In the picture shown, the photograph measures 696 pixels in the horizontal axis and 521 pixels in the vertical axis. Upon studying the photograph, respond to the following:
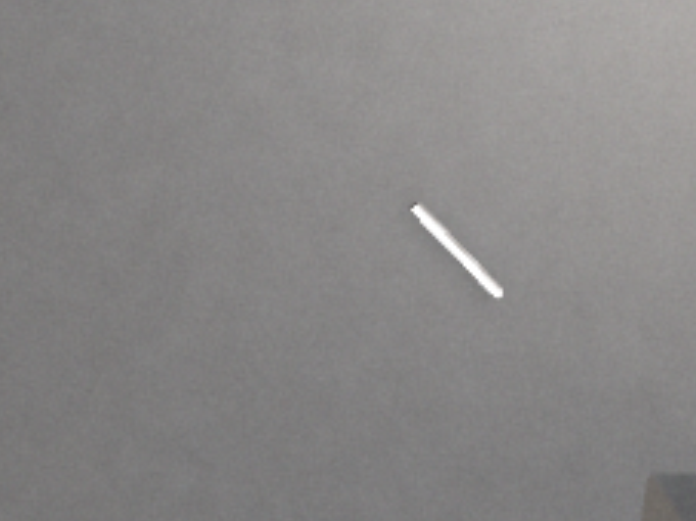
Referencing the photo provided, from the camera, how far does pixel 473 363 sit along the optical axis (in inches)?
13.68

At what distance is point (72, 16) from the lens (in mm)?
285

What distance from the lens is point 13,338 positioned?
33.4cm

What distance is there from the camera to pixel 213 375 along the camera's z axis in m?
0.34

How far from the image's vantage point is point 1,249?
0.32 meters

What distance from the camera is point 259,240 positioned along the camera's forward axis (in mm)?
322

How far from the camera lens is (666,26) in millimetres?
297
